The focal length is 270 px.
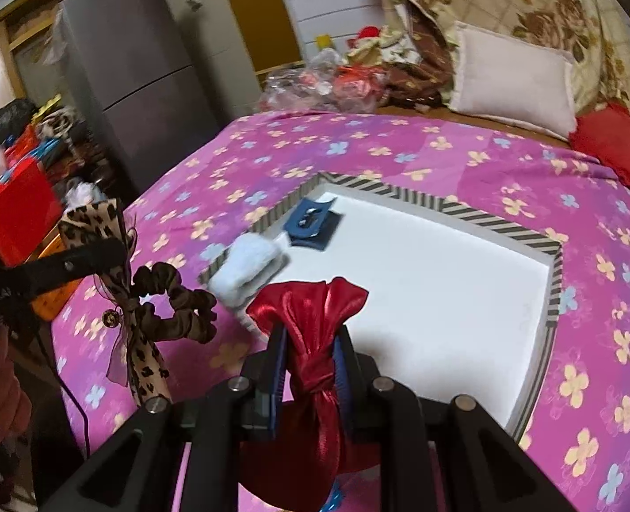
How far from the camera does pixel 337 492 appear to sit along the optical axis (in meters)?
0.134

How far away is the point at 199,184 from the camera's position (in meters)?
0.556

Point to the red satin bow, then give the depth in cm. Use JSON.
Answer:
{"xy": [314, 309], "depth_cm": 11.2}

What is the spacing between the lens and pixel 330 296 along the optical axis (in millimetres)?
115

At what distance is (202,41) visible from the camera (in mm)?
1163

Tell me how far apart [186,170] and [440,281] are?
65.8cm

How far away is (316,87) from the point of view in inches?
31.69

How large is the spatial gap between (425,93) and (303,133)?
1.286 ft

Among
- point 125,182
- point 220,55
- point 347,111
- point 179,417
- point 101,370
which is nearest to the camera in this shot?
point 179,417

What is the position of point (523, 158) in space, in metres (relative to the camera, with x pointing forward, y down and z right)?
(0.335, -0.166, 0.354)

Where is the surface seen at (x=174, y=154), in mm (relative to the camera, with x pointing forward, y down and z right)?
(1162, -518, -699)

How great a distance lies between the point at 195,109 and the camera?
3.807ft

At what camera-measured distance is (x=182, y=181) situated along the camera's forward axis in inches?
23.88

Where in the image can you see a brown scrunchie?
(172, 309)

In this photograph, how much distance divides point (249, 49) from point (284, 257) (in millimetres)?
1353

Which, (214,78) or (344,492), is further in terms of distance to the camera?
(214,78)

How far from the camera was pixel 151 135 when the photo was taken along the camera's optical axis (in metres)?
1.022

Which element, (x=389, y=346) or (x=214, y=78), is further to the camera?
(x=214, y=78)

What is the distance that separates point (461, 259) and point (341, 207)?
0.170 meters
